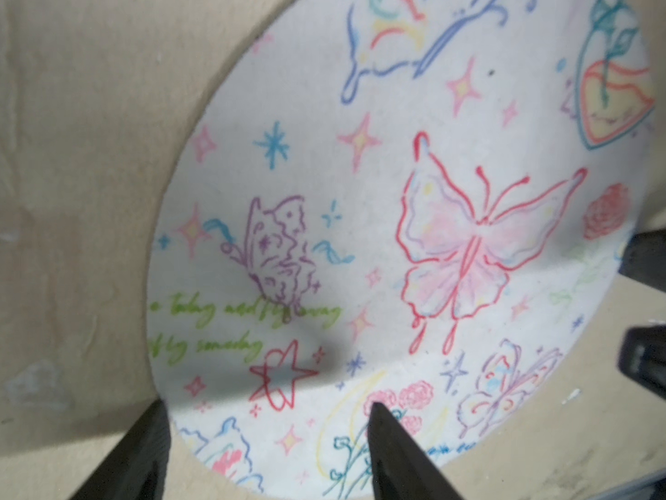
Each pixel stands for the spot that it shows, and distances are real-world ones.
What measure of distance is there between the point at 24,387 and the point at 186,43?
3.58 inches

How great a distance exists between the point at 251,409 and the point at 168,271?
54mm

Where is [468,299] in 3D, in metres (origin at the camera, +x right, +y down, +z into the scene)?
(0.045, 0.016, 0.116)

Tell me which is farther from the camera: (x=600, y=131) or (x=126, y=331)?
(x=600, y=131)

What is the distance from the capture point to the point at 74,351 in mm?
71

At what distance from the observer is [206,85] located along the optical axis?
62mm

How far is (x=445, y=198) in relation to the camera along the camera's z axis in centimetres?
9.4

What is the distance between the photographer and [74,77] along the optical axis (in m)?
0.052

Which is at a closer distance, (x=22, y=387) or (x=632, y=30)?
(x=22, y=387)

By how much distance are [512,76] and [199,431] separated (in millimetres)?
132

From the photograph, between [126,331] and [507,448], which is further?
[507,448]

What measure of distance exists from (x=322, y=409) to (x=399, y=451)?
0.040 metres

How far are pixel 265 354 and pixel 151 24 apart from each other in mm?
83

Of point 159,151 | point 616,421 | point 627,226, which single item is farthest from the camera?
point 616,421

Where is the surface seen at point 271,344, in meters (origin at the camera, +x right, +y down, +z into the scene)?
(-0.020, 0.027, 0.093)

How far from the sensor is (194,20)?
57mm

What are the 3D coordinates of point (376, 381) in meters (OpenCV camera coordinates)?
(0.014, 0.045, 0.116)

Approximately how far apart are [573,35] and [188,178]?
104 millimetres

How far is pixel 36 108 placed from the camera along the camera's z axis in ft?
0.168

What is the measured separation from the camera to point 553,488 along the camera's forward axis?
0.213 meters

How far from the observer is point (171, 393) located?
0.087 m

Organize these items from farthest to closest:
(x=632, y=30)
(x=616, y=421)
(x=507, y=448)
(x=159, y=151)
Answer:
(x=616, y=421) > (x=507, y=448) > (x=632, y=30) > (x=159, y=151)

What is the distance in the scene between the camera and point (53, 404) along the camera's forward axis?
0.243ft
